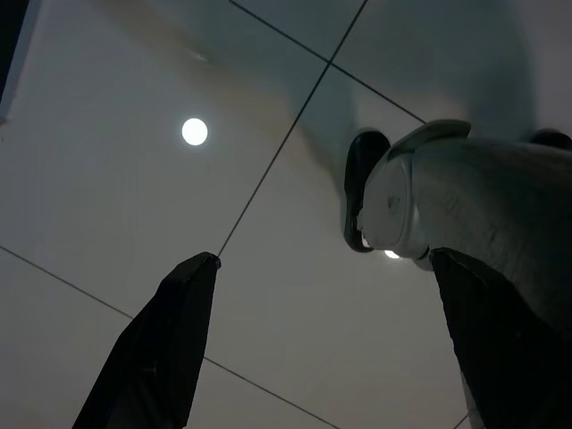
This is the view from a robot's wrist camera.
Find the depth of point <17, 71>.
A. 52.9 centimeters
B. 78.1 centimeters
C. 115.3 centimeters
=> A. 52.9 centimeters
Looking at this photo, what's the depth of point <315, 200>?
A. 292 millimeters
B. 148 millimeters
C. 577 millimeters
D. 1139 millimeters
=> C. 577 millimeters
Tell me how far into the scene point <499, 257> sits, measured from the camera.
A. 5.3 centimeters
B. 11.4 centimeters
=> B. 11.4 centimeters
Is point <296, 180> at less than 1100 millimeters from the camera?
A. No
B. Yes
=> B. Yes
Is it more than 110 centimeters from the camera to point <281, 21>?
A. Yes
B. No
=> B. No
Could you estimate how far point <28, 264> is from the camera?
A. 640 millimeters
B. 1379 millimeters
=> A. 640 millimeters
